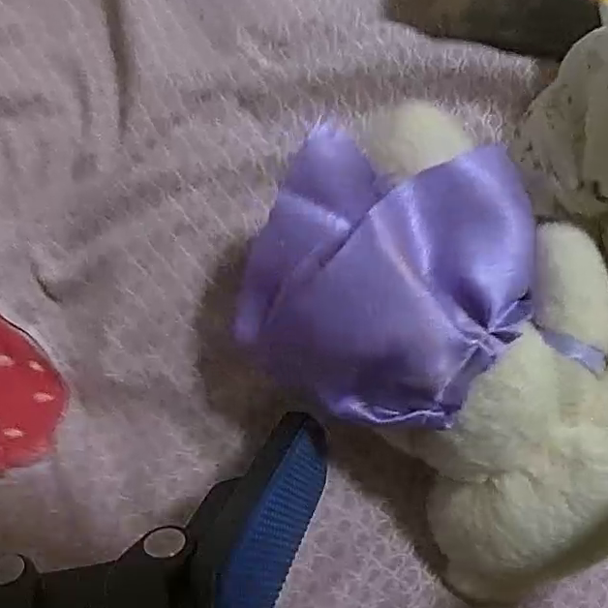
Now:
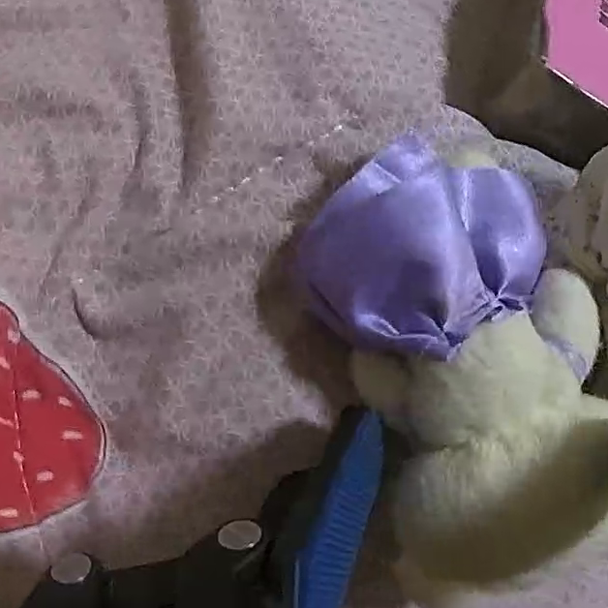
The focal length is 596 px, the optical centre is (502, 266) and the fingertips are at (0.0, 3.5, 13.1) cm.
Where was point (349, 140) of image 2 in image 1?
[269, 70]
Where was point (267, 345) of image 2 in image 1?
[188, 279]
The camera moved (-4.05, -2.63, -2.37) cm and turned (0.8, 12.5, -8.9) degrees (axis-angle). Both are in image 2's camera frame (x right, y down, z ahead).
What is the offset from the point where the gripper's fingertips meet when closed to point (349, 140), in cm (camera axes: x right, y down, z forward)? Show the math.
In image 1: (269, 70)
Lens distortion: noticeable, but triangulation still works here
Without the rotation = (269, 70) rotated by (-0.8, -12.5, 8.9) degrees = (143, 9)
Shift in x = 143 − 349 = -206 px
Pixels from centre = 143 − 502 = -359 px
Depth = (focal length × move right − pixels from centre × move ahead) / shift = (596 × (-4.05) − (-359) × (-2.37)) / (-206) = (-2413.8 − 850.83) / (-206) = -3264.63 / (-206) = 15.8 cm
Right of the camera ≈ -4.2 cm
Down from the camera ≈ -3.5 cm
Offset = (right, down, depth) − fingertips = (-4.2, -3.5, 15.8) − (0.0, 3.5, 13.1) = (-4.2, -7.0, 2.7) cm
Would closing now pinch that exact spot? no
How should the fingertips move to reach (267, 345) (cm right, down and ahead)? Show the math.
In image 1: (188, 279)
Lens distortion: noticeable, but triangulation still works here
Without the rotation = (188, 279) rotated by (-0.8, -12.5, 8.9) degrees = (-1, 222)
Shift in x = -1 − 267 = -268 px
Pixels from centre = -1 − 502 = -503 px
Depth = (focal length × move right − pixels from centre × move ahead) / shift = (596 × (-4.05) − (-503) × (-2.37)) / (-268) = (-2413.8 − 1192.11) / (-268) = -3605.91 / (-268) = 13.5 cm
Right of the camera ≈ -5.6 cm
Down from the camera ≈ 1.9 cm
Offset = (right, down, depth) − fingertips = (-5.6, 1.9, 13.5) − (0.0, 3.5, 13.1) = (-5.6, -1.6, 0.4) cm
Would closing now pinch that exact spot? no
